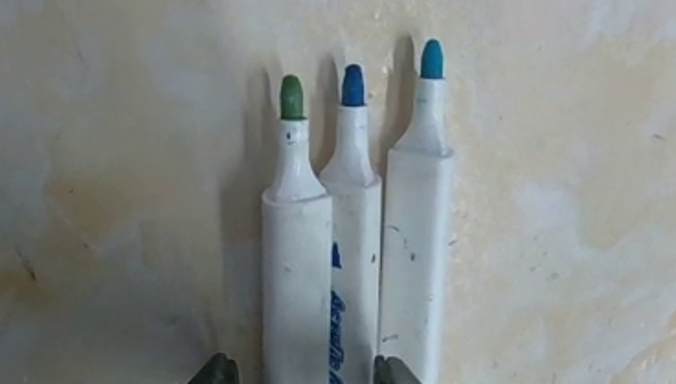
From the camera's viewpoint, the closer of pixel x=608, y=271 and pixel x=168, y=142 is pixel x=168, y=142.
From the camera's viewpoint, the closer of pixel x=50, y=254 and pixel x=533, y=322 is pixel x=50, y=254.
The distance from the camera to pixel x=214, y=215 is 5.6 inches.
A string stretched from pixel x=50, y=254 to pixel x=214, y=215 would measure 1.1 inches.
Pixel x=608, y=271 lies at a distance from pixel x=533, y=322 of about 0.9 inches.
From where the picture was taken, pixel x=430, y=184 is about 5.7 inches away.
